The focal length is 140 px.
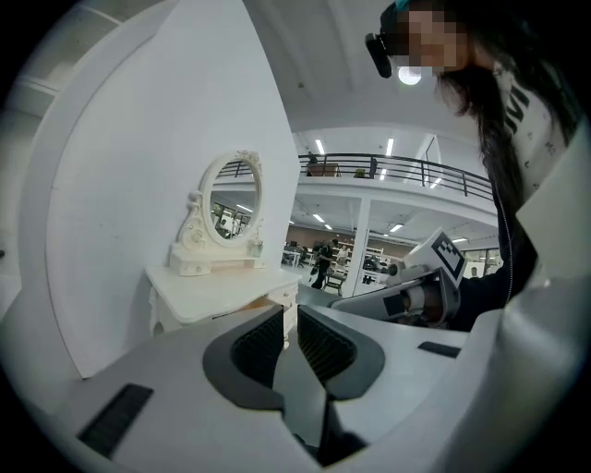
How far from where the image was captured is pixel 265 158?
107.4 centimetres

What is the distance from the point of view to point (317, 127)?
3.77 m

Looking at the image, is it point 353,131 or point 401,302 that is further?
point 353,131

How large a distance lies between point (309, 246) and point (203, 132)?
6.36 m

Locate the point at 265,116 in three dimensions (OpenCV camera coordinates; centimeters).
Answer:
(-23.1, -100.5, 94.9)

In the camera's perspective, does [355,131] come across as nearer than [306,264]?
Yes

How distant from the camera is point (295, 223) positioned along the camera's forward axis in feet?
22.91

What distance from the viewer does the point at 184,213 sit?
620 millimetres

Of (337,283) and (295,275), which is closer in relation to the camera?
(295,275)

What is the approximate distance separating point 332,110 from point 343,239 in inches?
199.26

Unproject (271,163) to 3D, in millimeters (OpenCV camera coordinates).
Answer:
(-196, -653, 1151)

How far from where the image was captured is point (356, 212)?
4.21 m

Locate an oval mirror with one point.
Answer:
(230, 199)

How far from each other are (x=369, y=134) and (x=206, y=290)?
5729 millimetres

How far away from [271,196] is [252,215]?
27.5 centimetres

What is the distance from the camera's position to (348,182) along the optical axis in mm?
3050

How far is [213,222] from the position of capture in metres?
0.80

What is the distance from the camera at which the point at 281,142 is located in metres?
1.23
